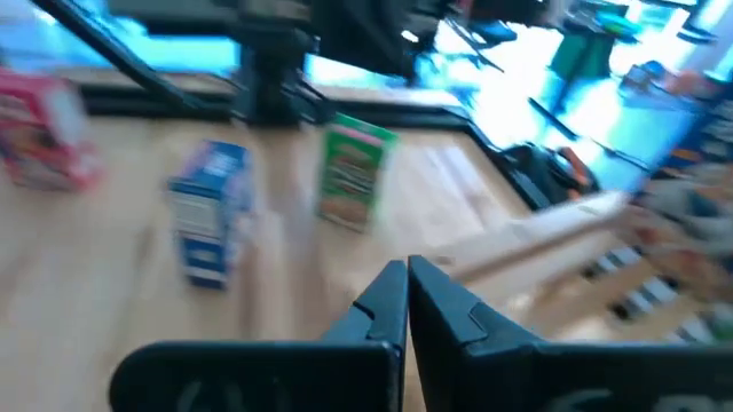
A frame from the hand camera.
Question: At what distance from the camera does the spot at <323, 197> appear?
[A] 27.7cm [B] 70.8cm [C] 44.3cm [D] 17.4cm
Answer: [C]

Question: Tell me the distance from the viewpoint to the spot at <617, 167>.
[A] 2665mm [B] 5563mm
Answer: [A]

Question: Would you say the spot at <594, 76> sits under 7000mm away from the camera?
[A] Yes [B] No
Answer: [A]

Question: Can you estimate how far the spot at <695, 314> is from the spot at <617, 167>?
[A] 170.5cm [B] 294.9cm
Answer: [B]

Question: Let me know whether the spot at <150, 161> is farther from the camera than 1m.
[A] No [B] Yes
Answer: [A]

